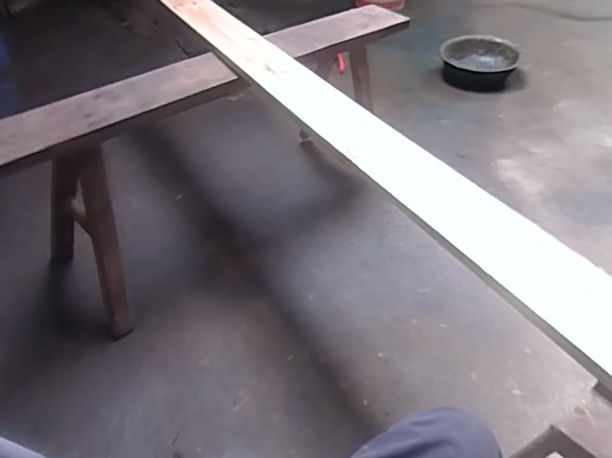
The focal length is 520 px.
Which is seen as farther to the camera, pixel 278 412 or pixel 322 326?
pixel 322 326

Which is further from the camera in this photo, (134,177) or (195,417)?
(134,177)

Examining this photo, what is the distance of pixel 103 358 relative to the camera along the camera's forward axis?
1.205 m

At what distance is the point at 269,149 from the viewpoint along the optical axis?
1872 millimetres

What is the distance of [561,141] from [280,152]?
1.004m

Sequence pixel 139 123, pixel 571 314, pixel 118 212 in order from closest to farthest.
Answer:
pixel 571 314 → pixel 139 123 → pixel 118 212

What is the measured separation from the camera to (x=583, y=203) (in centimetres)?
162.7

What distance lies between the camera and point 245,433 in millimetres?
1066

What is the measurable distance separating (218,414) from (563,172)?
1.351 m

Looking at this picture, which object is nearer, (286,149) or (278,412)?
(278,412)

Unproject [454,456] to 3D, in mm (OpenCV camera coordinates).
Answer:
(139, 213, 505)

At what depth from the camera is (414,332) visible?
124.3 centimetres

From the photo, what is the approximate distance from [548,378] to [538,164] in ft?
2.882

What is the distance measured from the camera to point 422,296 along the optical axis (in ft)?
4.343

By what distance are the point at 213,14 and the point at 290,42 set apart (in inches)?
10.35

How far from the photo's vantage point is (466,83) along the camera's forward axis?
2210 mm

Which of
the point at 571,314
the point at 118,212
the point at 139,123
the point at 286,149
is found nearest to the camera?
the point at 571,314

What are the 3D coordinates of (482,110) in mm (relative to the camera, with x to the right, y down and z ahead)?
(681, -461, 2051)

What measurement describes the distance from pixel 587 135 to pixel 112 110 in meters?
1.676

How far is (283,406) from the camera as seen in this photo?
1.112 metres

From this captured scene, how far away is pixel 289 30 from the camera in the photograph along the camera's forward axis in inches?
53.96

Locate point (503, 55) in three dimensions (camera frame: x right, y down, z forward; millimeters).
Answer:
(853, -754, 2288)

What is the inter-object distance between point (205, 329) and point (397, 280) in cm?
50.4
